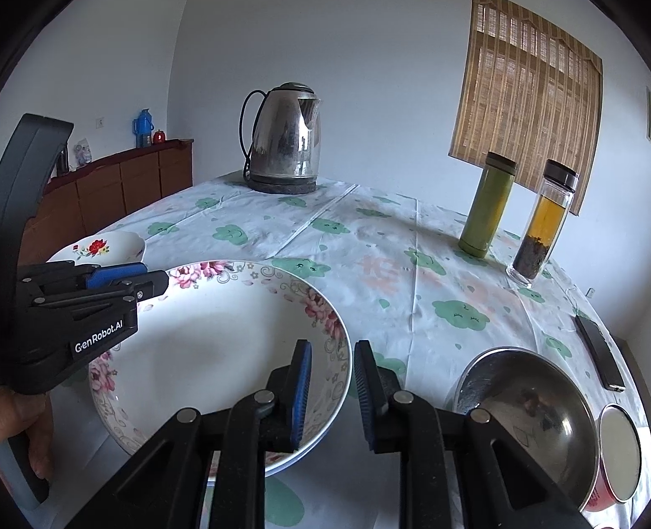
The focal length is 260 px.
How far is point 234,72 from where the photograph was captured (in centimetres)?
154.9

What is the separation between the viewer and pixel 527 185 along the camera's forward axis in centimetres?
132.1

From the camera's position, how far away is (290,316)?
190mm

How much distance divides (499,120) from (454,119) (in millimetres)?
339

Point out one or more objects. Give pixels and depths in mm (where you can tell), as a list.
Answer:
- black phone (598, 352)
- lidded red container (620, 466)
- steel bowl (523, 424): 106 mm

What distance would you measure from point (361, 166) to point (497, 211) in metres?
1.429

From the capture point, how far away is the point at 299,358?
9.3 cm

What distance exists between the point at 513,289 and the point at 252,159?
1.881 ft

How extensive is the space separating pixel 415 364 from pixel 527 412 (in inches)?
3.99

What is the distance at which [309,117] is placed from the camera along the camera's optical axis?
0.460 meters

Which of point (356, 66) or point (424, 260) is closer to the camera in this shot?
point (424, 260)

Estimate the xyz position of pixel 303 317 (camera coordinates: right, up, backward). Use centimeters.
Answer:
(-1.6, -3.9, -18.6)

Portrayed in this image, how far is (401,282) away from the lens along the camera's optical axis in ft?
0.943

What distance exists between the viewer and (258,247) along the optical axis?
0.310 metres

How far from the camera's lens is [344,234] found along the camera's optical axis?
0.378 meters

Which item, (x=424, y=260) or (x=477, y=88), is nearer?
(x=424, y=260)

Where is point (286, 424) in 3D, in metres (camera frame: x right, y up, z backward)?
(-0.011, -0.045, -0.062)

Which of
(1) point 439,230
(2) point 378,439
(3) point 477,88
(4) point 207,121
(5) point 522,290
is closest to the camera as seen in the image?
(2) point 378,439
